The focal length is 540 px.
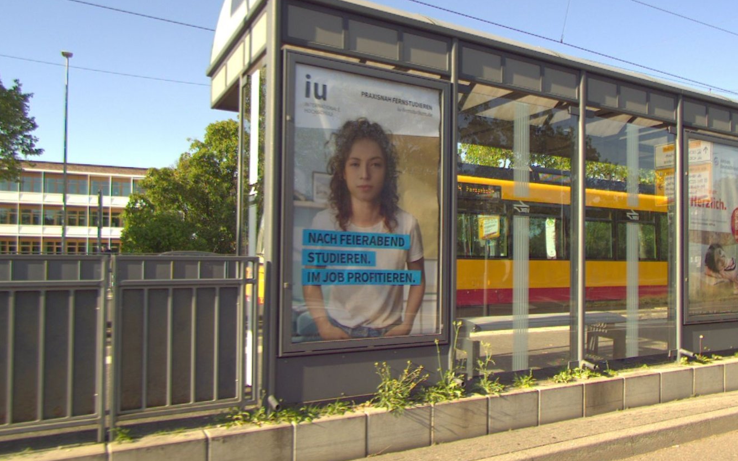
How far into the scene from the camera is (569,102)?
4804 millimetres

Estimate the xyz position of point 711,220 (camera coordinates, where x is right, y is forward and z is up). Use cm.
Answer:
(360, 570, 10)

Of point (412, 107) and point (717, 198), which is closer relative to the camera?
point (412, 107)

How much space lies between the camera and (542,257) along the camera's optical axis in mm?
12889

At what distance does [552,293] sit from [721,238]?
7463 millimetres

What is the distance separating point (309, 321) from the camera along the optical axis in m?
3.46

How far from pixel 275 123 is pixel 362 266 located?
3.53 ft

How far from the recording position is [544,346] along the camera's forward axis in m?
5.85

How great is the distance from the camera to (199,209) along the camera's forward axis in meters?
37.9

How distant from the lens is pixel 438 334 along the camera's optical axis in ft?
12.9

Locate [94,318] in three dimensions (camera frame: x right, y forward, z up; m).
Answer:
(-1.46, 2.90, -0.45)

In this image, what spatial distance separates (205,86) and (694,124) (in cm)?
481

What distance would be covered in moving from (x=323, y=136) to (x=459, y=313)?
193 cm

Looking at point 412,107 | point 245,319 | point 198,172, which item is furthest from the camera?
point 198,172

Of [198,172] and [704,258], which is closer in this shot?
[704,258]

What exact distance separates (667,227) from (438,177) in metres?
2.70

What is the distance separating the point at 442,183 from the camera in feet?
12.9

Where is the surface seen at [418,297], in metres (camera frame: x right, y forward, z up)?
(0.35, 3.88, -0.47)

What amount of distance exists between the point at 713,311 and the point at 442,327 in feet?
11.6

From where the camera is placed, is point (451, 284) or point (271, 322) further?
point (451, 284)

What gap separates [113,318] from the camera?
2935 millimetres

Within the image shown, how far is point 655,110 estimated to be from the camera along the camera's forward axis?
5.18 metres

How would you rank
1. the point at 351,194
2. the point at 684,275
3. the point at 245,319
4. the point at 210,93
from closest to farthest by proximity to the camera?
the point at 245,319 → the point at 351,194 → the point at 210,93 → the point at 684,275
